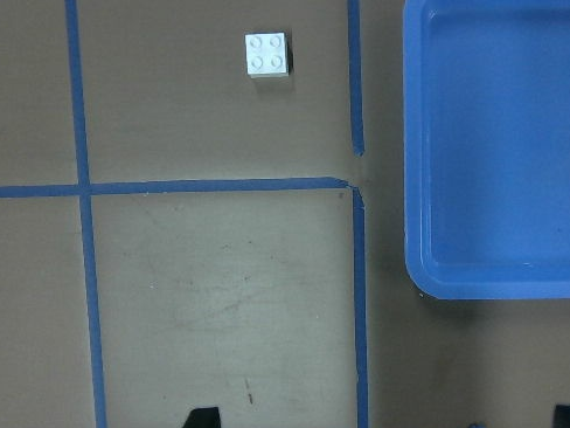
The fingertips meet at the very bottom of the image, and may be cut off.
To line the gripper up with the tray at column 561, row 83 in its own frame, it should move 16.8cm right and 13.6cm up.
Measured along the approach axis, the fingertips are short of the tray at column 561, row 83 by 32.1cm.
